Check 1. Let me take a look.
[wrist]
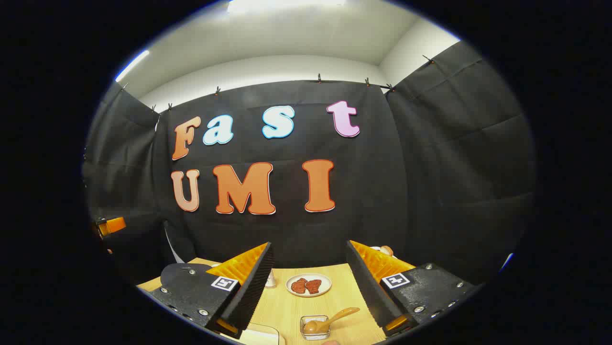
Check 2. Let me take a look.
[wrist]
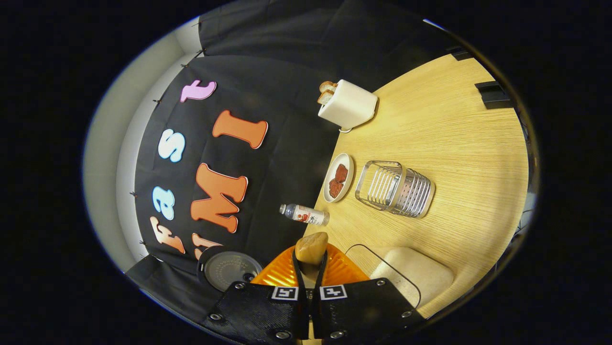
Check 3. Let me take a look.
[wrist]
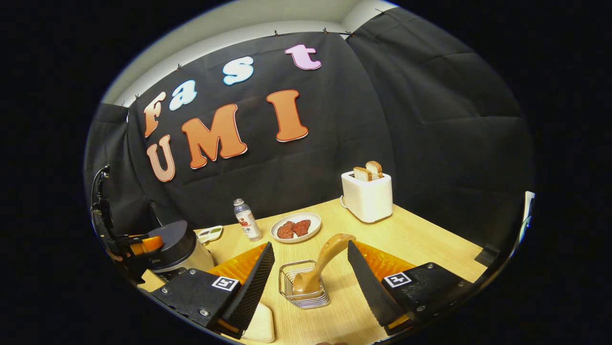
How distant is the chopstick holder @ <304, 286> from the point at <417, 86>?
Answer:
Around 0.952 m, point to point.
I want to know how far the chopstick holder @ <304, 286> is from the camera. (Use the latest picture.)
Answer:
That's 0.217 m.
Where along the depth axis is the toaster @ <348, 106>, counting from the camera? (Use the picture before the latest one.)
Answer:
Close to 0.438 m.
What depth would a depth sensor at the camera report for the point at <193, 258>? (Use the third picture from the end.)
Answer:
About 0.812 m from the camera.
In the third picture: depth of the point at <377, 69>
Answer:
It's about 0.645 m away.
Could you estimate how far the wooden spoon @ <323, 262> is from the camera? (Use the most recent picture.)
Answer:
Looks like 0.211 m.
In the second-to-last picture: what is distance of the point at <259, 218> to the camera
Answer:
Roughly 0.783 m from the viewpoint.
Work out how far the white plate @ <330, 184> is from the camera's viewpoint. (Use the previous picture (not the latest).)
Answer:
Depth: 0.672 m.
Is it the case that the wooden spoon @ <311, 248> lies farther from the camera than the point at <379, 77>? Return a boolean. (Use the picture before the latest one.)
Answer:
False
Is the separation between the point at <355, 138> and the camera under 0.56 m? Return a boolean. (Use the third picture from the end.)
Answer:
False
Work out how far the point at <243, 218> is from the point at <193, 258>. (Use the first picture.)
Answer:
About 0.776 m apart.
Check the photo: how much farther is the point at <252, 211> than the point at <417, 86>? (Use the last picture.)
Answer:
The point at <252, 211> is farther by 0.314 m.
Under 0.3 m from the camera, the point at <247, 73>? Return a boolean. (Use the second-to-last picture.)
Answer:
False
